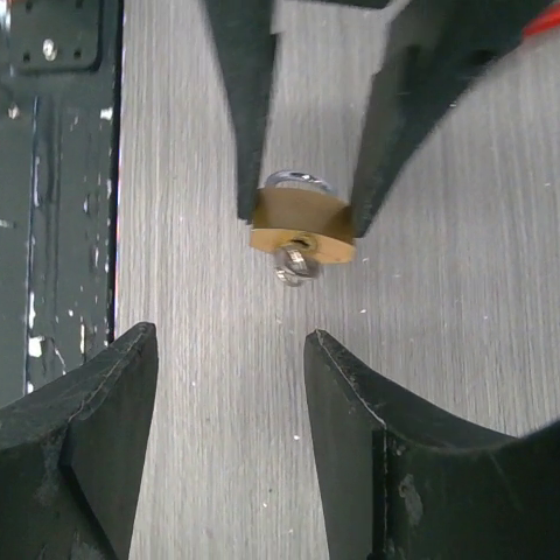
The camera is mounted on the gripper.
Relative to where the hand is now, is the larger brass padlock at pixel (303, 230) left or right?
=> Right
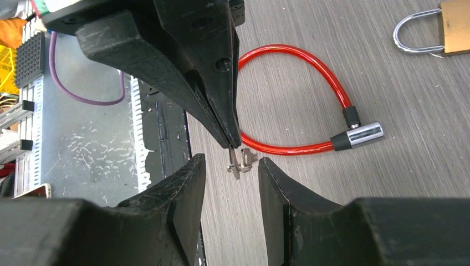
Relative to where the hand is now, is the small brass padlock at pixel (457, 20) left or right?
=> Right
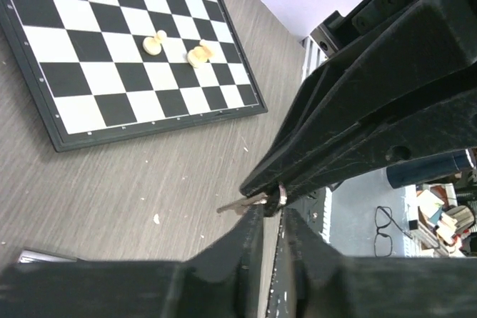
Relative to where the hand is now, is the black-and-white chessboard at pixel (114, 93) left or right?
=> Left
